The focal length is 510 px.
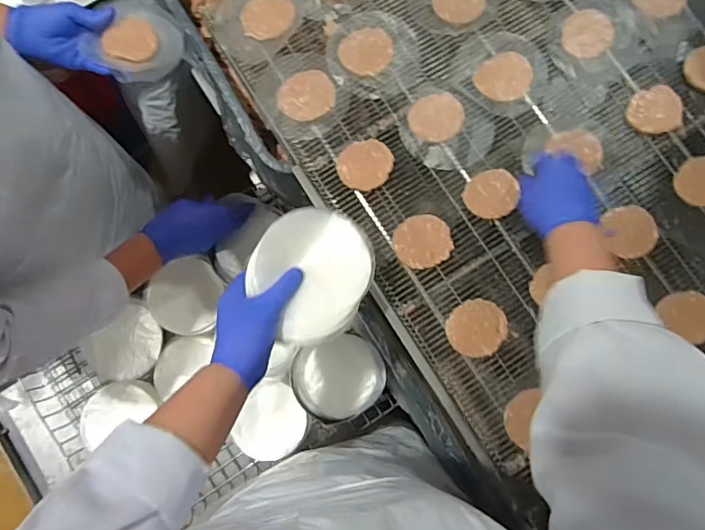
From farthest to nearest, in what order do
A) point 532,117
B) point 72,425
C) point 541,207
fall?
point 72,425 > point 532,117 > point 541,207

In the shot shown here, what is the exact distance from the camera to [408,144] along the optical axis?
65.7 cm

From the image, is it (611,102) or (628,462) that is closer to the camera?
(628,462)

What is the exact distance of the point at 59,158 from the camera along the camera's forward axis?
2.012 feet

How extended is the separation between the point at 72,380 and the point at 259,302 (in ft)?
1.794

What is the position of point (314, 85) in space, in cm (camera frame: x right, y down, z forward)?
(-5.0, -23.7, 66.8)

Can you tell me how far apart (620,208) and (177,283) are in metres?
0.681

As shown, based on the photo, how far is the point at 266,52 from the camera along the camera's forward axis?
67.6cm

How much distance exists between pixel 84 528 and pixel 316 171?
453mm

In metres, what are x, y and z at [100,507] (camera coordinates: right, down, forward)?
(-0.180, 0.173, 0.361)

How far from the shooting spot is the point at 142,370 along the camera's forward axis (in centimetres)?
84.8

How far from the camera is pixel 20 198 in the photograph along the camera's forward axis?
1.773 ft

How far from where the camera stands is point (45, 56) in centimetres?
71.8

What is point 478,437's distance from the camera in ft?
1.927

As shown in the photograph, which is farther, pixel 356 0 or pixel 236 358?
pixel 356 0

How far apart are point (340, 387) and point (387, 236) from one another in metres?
0.284

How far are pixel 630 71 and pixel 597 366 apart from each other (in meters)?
0.466

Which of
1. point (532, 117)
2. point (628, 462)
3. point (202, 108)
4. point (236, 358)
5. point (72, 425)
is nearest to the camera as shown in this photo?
point (628, 462)

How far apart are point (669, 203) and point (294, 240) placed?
0.475 m

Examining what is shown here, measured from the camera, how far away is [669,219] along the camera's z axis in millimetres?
631

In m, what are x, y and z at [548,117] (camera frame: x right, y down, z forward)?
(0.256, -0.192, 0.662)

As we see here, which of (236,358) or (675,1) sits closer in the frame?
(236,358)

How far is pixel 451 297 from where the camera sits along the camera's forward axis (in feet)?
2.035
